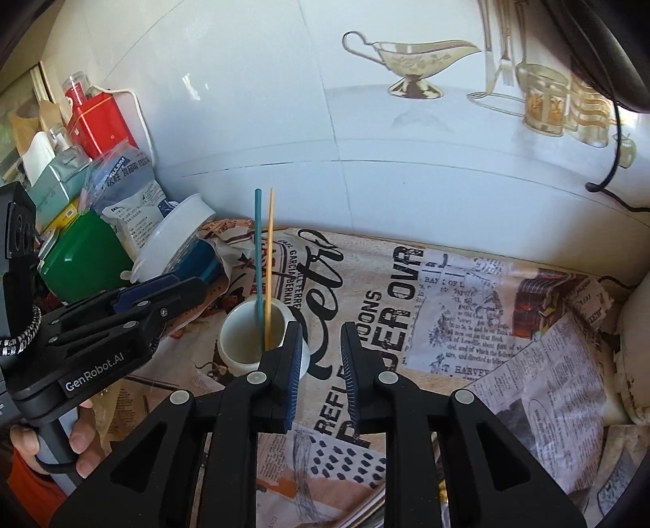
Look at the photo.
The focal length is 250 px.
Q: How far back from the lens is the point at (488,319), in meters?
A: Roughly 0.287 meters from the viewpoint.
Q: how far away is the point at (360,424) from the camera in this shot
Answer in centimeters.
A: It's about 6.6 centimeters away.
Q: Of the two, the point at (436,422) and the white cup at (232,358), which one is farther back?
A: That would be the white cup at (232,358).
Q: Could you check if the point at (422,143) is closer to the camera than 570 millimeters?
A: yes
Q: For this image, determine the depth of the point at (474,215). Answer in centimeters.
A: I'd say 27.3 centimeters.
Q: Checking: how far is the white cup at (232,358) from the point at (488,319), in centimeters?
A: Estimated: 33.8 centimeters.
